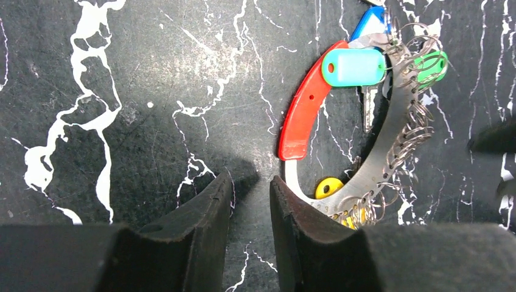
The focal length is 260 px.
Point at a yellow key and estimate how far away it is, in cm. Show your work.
Pixel: (330, 185)
Endpoints: (315, 195), (339, 179)
Span in the image = sqrt((339 - 315)^2 + (195 - 179)^2) = 29 px
Actual span: about 2.0 cm
Depth = focal length * actual span / span in the image = 260 * 2.0 / 29 = 17.9 cm
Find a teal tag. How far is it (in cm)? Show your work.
Pixel: (353, 66)
Endpoints: (354, 48), (354, 86)
Span in the image = 86 - 48 = 38 px
Actual span: about 2.2 cm
Depth = focal length * actual span / span in the image = 260 * 2.2 / 38 = 15.1 cm
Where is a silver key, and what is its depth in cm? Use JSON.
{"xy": [370, 90], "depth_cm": 18.1}
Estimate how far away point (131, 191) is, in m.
0.136
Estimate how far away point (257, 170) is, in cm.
16.0
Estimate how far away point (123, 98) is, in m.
0.129
